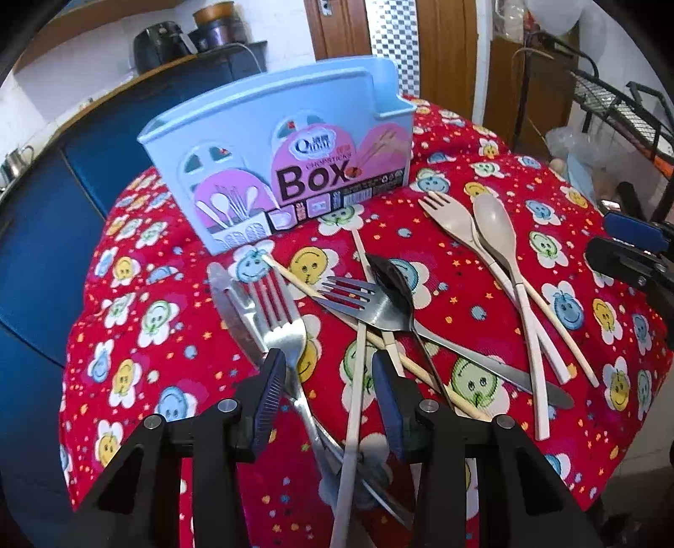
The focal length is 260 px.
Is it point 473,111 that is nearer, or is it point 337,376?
point 337,376

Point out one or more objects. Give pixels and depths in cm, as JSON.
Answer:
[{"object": "dark spoon", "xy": [389, 276], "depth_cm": 13.7}, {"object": "light blue utensil box", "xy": [277, 165], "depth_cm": 14.7}, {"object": "knife", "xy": [231, 312], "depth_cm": 15.0}]

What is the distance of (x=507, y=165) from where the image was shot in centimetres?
21.1

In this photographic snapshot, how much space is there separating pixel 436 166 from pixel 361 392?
0.241 metres

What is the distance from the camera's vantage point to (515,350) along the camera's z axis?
0.114m

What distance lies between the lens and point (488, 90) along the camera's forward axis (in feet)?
2.766

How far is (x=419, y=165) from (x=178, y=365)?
0.286 m

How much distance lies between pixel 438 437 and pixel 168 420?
0.475ft

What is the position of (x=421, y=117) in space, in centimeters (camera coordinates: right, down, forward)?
(13.1, -24.8, 30.1)

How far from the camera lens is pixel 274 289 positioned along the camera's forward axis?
0.161m

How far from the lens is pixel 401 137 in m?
0.168

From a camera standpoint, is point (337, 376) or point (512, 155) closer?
point (337, 376)

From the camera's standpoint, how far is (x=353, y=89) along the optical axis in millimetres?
124

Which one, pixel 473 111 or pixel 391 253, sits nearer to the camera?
pixel 391 253

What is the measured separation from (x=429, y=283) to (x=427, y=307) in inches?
0.66

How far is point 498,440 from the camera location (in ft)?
0.184

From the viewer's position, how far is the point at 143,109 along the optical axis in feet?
1.551

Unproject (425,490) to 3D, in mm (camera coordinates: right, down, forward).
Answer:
(22, 48, 45)
